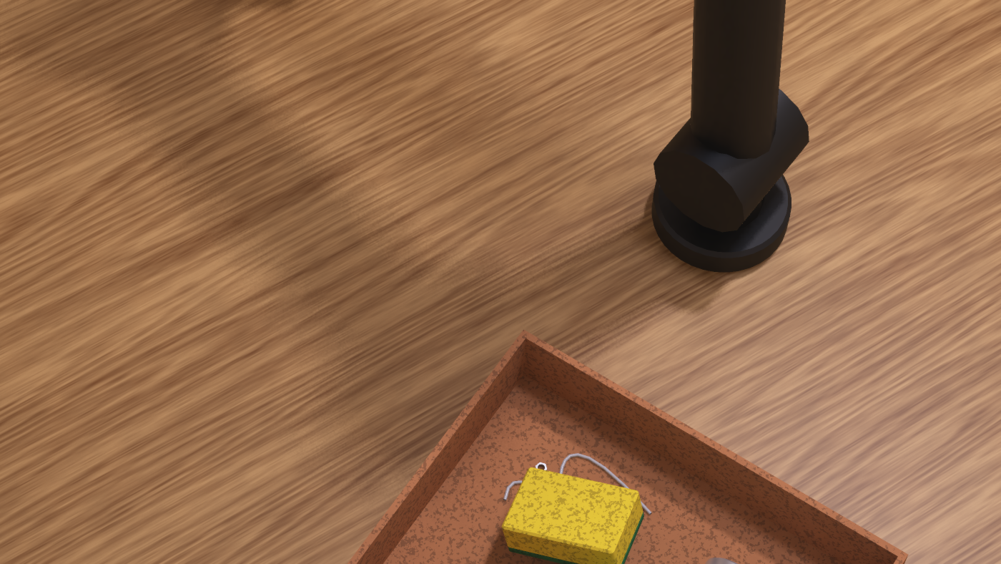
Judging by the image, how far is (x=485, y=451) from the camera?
2.131 metres

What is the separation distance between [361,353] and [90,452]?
0.268 meters

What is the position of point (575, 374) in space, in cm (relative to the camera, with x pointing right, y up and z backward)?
(6.9, -8.4, -210.7)

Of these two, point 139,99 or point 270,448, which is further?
point 139,99

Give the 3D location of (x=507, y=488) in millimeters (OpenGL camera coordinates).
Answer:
(6, -188, -2110)

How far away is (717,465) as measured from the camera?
2079 mm

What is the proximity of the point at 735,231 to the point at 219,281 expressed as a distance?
498mm

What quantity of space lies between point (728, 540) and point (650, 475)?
0.309ft

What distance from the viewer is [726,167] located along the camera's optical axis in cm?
210.8

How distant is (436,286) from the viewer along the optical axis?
2.222 m

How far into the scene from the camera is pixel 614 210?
227.0cm

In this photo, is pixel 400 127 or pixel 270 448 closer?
pixel 270 448

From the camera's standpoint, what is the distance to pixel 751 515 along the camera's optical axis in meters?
2.104

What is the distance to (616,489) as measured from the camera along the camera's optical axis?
2.029 meters

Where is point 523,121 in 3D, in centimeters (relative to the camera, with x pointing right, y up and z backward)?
(2.3, 16.1, -232.1)

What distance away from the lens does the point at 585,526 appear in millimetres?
2009

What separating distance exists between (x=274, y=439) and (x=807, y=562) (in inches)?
19.72

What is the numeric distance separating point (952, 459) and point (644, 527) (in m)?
0.298

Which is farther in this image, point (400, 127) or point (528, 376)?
point (400, 127)

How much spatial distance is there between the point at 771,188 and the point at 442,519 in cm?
44.0

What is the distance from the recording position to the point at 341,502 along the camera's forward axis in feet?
6.909
